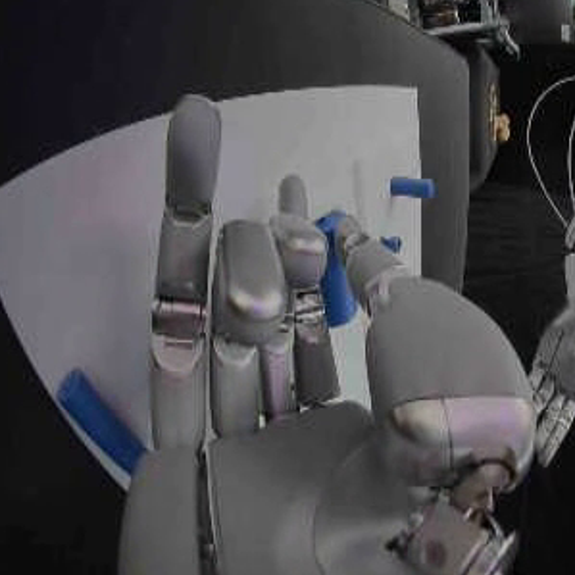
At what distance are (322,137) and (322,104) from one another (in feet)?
0.063

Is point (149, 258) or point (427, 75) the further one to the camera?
point (427, 75)

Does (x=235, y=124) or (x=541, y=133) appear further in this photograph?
(x=541, y=133)

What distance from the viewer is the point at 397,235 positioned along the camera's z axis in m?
0.268

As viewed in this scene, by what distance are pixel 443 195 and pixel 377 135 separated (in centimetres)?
27.0

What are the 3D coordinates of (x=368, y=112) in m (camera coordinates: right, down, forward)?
(0.069, -0.125, 0.199)

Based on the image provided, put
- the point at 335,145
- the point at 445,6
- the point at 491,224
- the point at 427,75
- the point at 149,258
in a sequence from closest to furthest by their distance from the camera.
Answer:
1. the point at 149,258
2. the point at 335,145
3. the point at 427,75
4. the point at 445,6
5. the point at 491,224

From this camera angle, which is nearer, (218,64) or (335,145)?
(218,64)

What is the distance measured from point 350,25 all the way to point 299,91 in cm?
9.0

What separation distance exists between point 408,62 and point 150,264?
32.0 cm

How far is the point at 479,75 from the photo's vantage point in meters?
0.889

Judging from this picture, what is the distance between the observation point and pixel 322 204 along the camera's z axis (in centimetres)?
18.1

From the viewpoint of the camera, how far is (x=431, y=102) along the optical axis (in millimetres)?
301

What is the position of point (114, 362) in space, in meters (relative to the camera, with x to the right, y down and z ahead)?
(-0.084, 0.030, 0.110)

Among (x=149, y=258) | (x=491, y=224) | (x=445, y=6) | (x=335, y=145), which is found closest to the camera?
(x=149, y=258)

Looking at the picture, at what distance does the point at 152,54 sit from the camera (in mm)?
94

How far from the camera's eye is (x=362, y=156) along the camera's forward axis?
0.203m

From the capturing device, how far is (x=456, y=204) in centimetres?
48.6

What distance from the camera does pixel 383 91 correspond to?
0.690ft

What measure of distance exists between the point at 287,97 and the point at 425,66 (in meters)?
0.283

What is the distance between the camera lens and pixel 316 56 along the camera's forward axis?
0.154 m

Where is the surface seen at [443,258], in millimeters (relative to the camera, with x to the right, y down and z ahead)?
(316, -43, 459)

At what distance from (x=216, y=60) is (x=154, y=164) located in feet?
0.184
